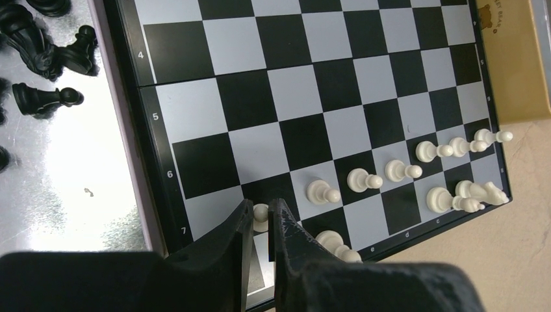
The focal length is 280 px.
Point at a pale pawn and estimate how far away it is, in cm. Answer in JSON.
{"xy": [362, 181], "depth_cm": 18.2}
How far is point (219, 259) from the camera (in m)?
0.071
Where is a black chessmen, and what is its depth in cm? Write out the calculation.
Pixel: (75, 58)
Edge pixels: (73, 70), (79, 28)
Size in the image = √((79 − 73)² + (70 − 28)²) = 42 px
True size ≈ 2.2 cm
Distance from the camera = focal length × true size ÷ size in the image = 280 × 2.2 ÷ 42 = 14.7 cm
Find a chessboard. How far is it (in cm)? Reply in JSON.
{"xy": [292, 91], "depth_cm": 17.4}
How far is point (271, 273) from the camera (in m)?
0.167
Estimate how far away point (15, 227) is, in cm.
13.8
